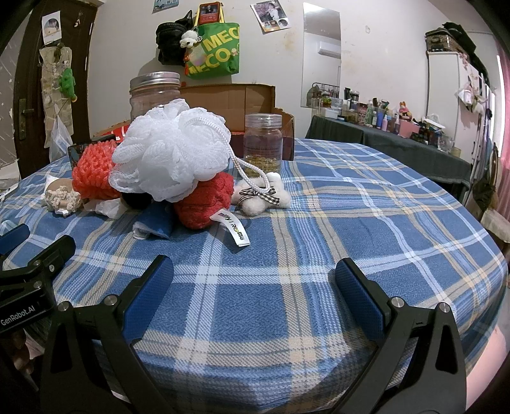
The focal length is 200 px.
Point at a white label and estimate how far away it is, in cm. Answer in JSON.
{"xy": [234, 231], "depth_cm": 12.7}
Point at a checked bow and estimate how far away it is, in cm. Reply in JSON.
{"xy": [261, 196], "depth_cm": 17.1}
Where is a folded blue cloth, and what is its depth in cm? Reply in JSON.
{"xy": [156, 223], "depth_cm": 13.3}
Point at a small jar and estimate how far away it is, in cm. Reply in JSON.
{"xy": [262, 143], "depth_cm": 20.4}
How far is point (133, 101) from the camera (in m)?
0.155
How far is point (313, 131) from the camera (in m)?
1.275
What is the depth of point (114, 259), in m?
0.107
